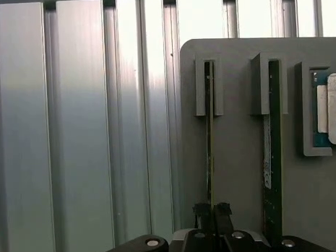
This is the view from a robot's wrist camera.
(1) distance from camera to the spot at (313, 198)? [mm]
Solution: 176 mm
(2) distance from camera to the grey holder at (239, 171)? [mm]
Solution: 179 mm
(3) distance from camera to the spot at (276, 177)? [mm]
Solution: 157 mm
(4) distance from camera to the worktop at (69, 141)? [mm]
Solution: 194 mm
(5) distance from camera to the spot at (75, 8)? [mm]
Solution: 192 mm
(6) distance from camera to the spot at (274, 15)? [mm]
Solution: 182 mm
